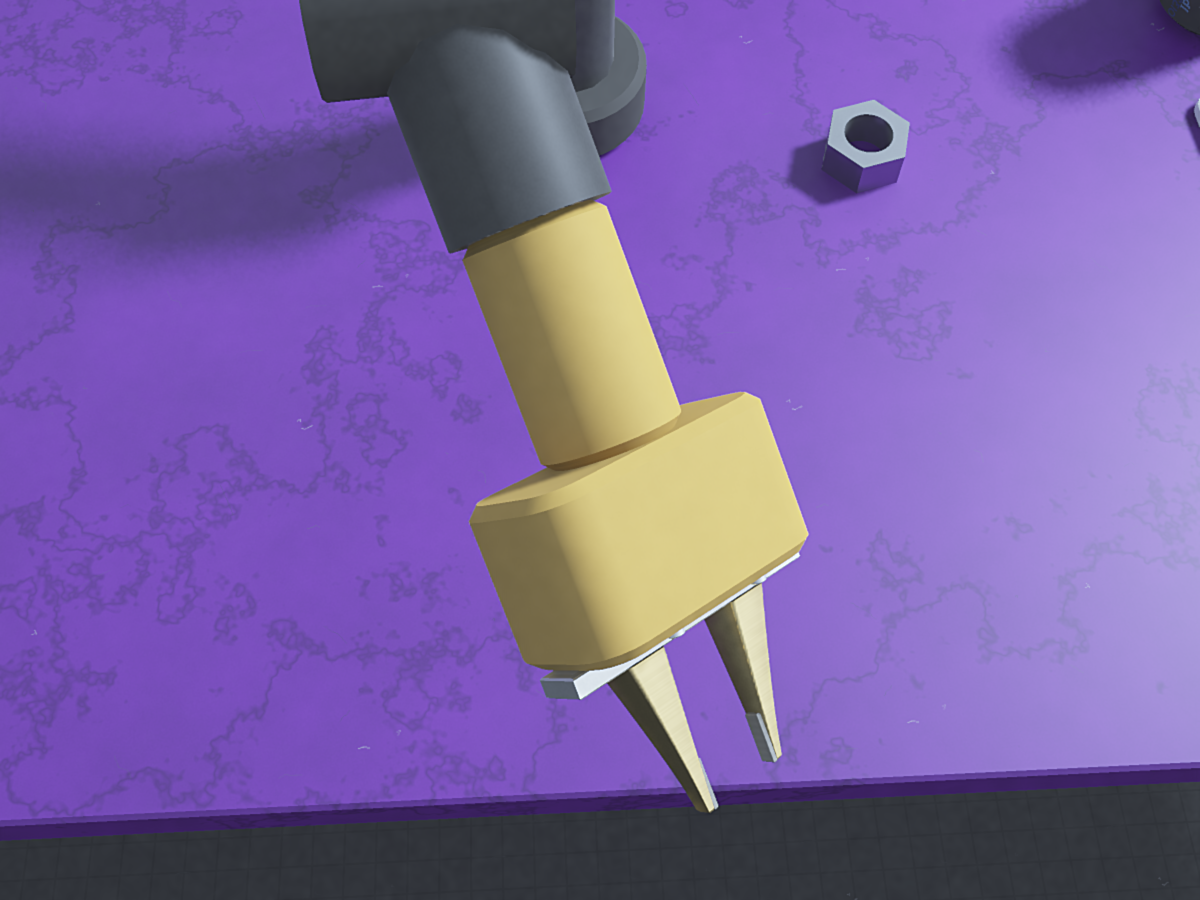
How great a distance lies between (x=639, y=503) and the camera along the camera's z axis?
34.6cm

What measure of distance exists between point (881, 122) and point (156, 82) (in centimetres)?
37.8

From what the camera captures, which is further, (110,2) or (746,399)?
(110,2)

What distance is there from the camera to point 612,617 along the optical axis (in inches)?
13.32

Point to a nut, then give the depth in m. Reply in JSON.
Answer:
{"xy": [870, 130], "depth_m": 0.689}

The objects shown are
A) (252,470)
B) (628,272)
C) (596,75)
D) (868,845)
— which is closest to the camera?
(628,272)

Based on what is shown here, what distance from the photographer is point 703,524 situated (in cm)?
35.8

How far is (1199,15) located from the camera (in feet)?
2.351

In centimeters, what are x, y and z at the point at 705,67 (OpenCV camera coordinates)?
(5.6, -20.4, 71.9)

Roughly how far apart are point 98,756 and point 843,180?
438 mm

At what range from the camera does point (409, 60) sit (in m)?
0.340

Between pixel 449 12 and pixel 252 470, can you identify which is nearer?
pixel 449 12

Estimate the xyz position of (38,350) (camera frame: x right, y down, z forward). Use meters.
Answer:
(-0.264, -0.047, 0.635)

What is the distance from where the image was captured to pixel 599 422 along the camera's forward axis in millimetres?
351

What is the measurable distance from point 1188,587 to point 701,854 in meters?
0.758

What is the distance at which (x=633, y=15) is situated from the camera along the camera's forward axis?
73.5 centimetres

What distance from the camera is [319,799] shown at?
0.540 m
